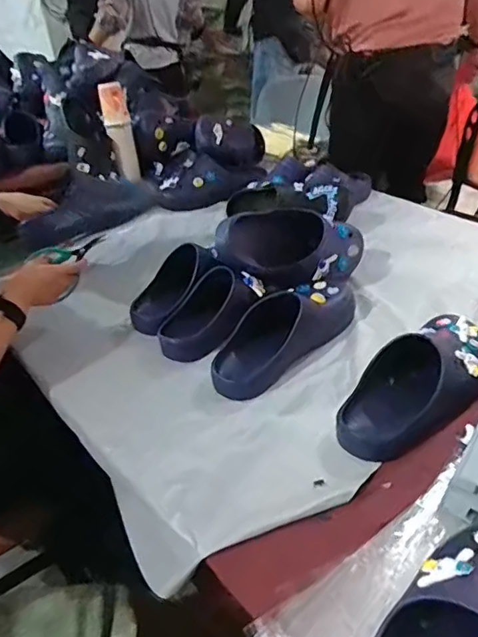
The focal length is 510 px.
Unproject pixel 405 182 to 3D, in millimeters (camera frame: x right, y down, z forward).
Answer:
(598, -487, 1864)

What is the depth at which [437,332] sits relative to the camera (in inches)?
30.22

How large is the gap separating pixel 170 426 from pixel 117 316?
285 millimetres

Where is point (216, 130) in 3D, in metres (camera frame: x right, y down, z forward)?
(-0.060, -0.505, 1.416)

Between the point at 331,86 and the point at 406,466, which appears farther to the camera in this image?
the point at 331,86

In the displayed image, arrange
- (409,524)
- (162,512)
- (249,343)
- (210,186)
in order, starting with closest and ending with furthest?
(409,524)
(162,512)
(249,343)
(210,186)

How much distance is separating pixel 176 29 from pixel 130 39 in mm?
261

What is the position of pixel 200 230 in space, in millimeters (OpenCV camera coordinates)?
(-97, -218, 1299)

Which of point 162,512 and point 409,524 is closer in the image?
point 409,524

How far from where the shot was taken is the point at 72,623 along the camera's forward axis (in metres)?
0.73

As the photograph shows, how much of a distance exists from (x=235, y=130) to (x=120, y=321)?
0.79 m

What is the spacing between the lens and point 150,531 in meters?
0.71

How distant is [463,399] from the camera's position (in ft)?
2.32

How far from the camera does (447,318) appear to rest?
80.0 cm

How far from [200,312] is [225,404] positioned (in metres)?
0.18

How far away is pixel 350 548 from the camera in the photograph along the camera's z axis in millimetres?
544

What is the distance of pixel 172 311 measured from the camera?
2.954 feet

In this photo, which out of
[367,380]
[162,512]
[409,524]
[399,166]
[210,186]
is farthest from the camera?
[399,166]

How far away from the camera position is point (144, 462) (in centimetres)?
68.4

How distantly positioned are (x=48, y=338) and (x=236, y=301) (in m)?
0.34

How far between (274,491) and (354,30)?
1338mm

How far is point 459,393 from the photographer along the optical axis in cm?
69.5

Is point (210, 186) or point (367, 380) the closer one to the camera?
point (367, 380)
